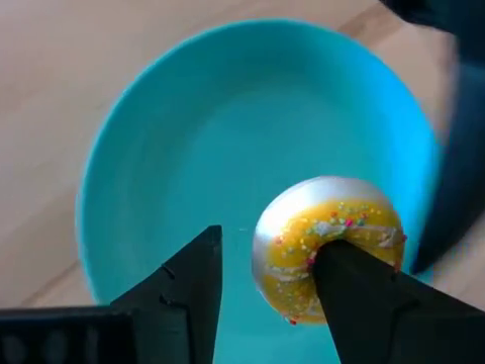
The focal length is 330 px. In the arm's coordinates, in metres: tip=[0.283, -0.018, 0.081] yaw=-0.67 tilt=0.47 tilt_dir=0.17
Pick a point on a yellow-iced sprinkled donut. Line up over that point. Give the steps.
Yellow-iced sprinkled donut: at (294, 243)
Spot straight below the gripper: (272, 241)
Error right in the picture ≈ -0.002 m
Error up in the picture ≈ 0.003 m
Picture right, in the arm's axes = (cos(yaw), sin(yaw)) = (cos(-0.67), sin(-0.67)) = (0.784, -0.621)
Picture up, in the arm's axes = (-sin(yaw), cos(yaw)) = (0.621, 0.784)
Move = error right × picture right + error up × picture up = -0.002 × (0.784, -0.621) + 0.003 × (0.621, 0.784) = (0.000, 0.004) m
New position = tip + move = (0.283, -0.018) + (0.000, 0.004) = (0.283, -0.014) m
Distance to move = √(0.000² + 0.004²) = 0.004 m
Lined up already (within 0.02 m)? 0.004 < 0.02, so yes
